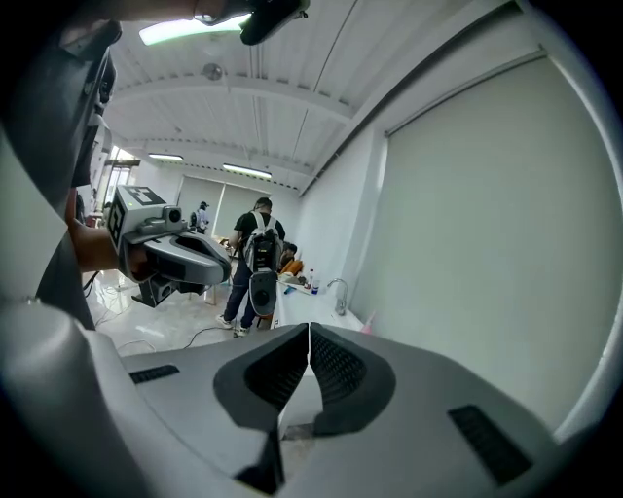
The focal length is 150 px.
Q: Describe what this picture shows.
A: A fisheye view from a gripper shows a white room with a large pale blind on the right, a person wearing a backpack standing by a counter, and another hand-held gripper device on the left.
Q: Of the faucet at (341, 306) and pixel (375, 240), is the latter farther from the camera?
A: Yes.
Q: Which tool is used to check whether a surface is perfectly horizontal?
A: A spirit level
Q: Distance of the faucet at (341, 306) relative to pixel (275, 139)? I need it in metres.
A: Straight line: 2.75 metres.
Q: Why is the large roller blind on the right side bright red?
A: The blind on the right is not red; it is a pale grey-green colour.
